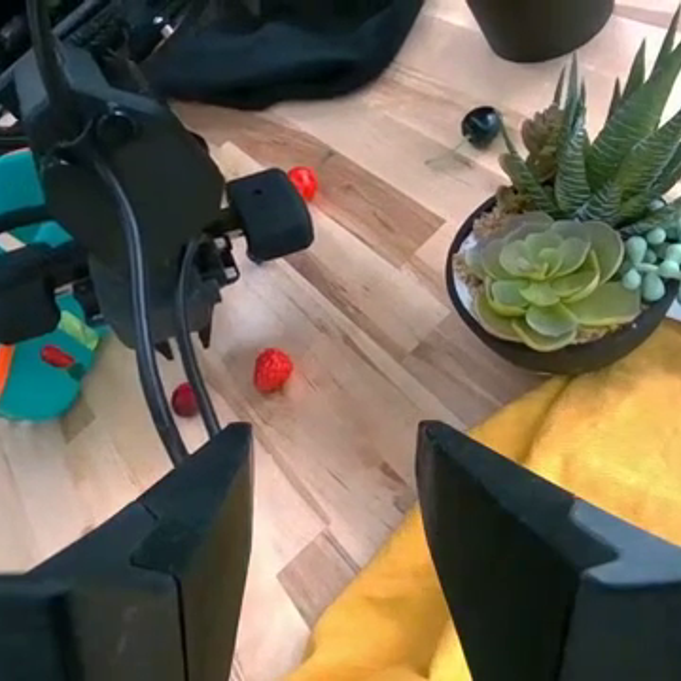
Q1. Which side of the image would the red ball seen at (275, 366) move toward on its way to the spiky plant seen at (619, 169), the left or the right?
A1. right

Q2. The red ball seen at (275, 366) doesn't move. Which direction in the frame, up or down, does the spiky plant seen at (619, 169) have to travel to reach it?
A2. down

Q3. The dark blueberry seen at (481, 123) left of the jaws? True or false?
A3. false

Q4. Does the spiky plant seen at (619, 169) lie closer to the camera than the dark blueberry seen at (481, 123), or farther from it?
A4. closer

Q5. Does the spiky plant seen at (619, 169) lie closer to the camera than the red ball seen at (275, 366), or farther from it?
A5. closer

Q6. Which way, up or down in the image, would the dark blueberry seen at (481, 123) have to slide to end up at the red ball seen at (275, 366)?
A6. down

